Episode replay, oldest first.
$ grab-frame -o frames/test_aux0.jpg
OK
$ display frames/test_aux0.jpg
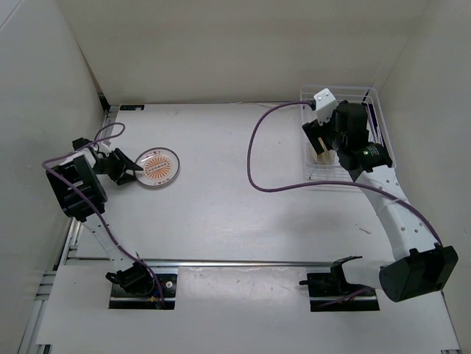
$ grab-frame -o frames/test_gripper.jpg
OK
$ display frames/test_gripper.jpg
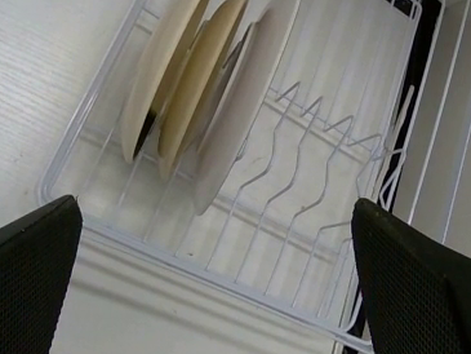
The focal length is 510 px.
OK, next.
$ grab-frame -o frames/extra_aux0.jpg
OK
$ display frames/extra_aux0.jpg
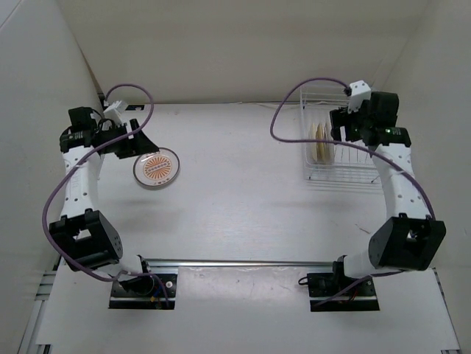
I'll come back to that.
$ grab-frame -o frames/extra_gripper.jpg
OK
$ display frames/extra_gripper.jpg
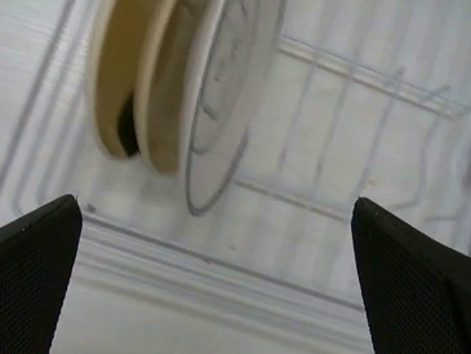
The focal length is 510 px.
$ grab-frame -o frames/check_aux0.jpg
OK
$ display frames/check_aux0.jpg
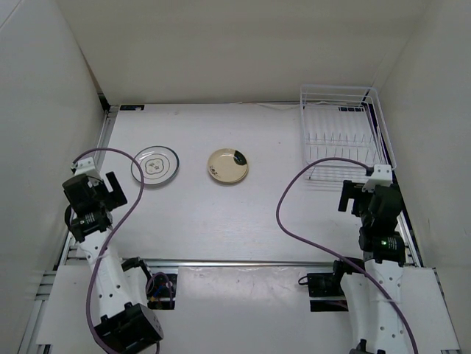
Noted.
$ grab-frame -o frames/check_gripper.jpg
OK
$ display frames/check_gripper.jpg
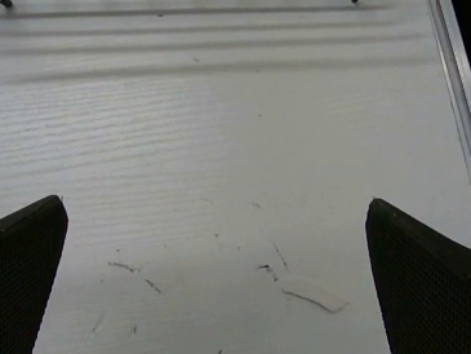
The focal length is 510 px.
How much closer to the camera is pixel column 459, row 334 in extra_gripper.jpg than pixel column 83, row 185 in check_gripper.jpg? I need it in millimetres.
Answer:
226 mm
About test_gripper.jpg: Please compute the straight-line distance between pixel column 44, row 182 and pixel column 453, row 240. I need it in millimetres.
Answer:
385 mm
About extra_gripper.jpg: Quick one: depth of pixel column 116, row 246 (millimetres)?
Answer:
378 mm
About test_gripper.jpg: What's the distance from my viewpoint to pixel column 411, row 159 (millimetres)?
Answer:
568 mm
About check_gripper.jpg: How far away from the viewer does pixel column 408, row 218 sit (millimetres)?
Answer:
124 mm
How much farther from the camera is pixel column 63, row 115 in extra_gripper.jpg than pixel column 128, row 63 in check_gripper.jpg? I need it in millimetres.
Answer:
51 mm
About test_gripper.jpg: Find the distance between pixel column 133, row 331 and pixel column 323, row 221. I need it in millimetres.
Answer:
210 mm
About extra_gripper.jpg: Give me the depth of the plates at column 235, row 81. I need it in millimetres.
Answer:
324 mm
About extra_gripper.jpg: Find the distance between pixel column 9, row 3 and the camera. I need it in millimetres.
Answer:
366 mm
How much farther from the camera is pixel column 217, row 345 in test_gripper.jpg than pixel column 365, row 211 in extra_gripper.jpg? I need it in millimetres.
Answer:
311 mm
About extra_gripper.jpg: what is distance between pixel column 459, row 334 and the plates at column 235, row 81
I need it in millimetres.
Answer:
262 mm
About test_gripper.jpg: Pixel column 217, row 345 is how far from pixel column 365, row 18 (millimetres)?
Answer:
375 mm
